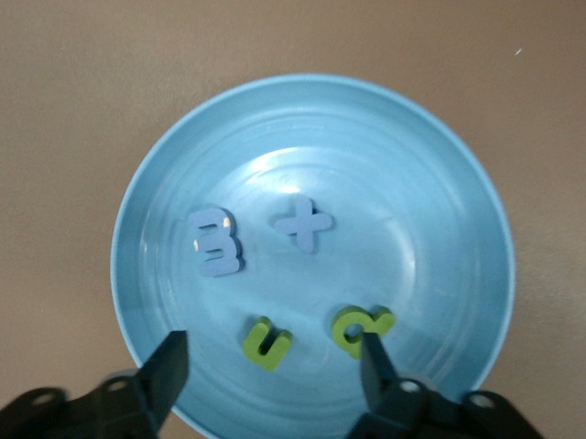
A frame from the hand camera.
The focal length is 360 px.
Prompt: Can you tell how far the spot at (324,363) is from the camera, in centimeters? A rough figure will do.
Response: Close to 20 centimeters.

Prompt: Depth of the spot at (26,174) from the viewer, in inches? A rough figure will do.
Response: Roughly 8 inches.

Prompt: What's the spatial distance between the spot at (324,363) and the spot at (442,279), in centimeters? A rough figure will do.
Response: Best guess: 8 centimeters.

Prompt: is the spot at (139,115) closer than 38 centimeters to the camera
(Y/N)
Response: Y

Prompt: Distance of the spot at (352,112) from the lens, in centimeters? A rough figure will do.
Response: That's 17 centimeters.

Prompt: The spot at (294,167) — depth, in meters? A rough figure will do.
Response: Close to 0.19 meters.

